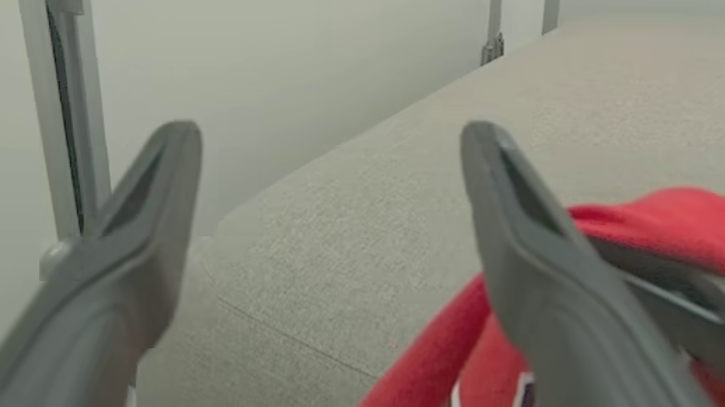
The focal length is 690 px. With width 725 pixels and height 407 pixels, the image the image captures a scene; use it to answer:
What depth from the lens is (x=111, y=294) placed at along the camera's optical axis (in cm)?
7.7

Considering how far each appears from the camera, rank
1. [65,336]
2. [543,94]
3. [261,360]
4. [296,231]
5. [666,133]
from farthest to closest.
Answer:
[543,94] > [666,133] > [296,231] > [261,360] > [65,336]

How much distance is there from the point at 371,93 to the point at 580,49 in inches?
14.69

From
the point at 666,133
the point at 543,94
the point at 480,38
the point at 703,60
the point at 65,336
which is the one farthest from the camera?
the point at 480,38

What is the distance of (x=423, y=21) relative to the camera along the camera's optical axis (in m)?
1.23

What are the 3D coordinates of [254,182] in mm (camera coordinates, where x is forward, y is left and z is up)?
(964, 151, 30)

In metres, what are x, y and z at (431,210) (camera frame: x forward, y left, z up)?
(0.520, -0.052, -0.004)

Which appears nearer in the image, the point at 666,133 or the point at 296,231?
the point at 296,231

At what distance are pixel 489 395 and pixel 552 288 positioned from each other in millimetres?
71

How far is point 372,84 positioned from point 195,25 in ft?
1.40

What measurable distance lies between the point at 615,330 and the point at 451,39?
1.32m

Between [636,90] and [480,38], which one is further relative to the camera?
[480,38]

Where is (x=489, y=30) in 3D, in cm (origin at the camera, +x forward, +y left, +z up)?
(145.6, -27.7, 37.6)

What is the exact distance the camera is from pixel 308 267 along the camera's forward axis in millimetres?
484

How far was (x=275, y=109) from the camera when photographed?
3.121ft

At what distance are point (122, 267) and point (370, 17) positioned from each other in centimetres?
104.9

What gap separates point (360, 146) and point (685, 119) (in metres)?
0.32

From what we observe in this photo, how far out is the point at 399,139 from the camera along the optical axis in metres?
0.66

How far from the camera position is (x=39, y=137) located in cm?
66.0

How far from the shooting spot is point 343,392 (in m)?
0.42

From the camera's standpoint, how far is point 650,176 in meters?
0.56

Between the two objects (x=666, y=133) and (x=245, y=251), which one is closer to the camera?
(x=245, y=251)

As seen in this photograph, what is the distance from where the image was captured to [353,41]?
3.485ft
